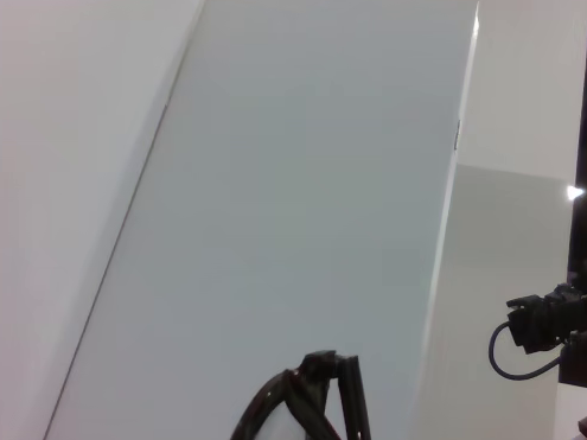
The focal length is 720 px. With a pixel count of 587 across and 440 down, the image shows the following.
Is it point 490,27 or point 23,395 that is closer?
point 23,395

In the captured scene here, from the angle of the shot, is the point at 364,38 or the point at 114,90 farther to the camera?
the point at 364,38

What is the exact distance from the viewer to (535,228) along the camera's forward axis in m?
2.447

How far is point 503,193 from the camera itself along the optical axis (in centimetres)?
252.0

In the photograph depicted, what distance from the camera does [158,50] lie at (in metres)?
1.002

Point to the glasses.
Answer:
[331,425]

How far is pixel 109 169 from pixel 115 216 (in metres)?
0.063

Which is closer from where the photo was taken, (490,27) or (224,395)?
(224,395)

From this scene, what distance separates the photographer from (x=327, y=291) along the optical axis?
2.767 feet

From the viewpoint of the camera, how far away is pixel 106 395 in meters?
0.814

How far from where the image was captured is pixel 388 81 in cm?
100.1

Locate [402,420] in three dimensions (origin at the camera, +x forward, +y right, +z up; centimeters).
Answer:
(75.1, 11.4, -20.9)

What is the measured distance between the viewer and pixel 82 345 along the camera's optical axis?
0.850m

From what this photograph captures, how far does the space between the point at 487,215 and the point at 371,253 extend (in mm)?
1746

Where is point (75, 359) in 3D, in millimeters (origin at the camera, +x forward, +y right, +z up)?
(842, -253, -163)

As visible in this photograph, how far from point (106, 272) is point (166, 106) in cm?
27.4

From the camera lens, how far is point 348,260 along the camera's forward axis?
2.827ft

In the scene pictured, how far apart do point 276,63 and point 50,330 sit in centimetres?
49.8
